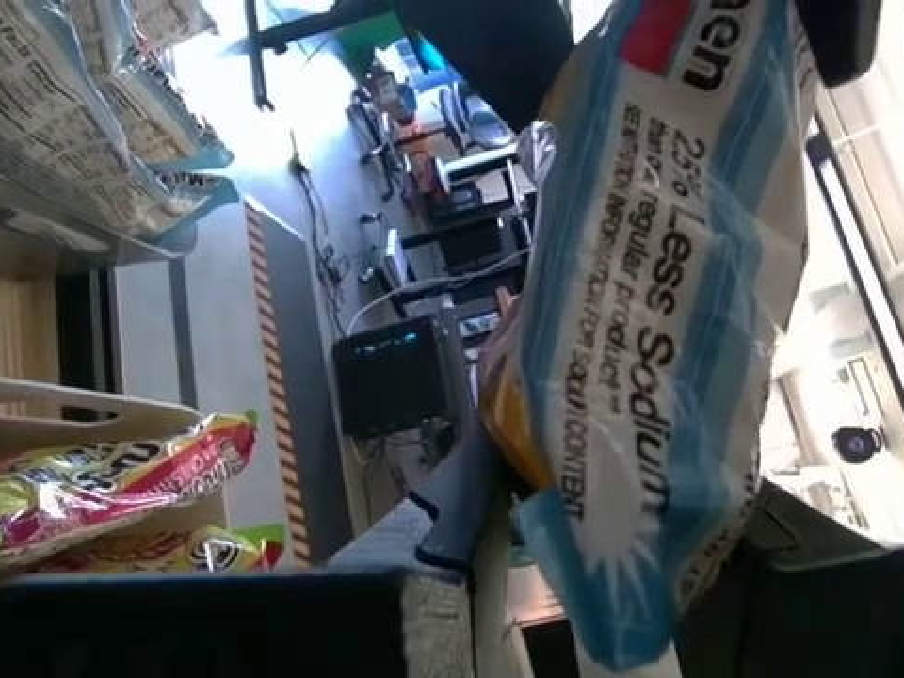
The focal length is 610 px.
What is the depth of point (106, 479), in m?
0.20
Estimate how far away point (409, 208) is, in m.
4.92
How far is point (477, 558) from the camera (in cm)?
6.4
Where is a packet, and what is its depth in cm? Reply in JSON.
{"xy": [624, 387], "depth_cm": 6.5}
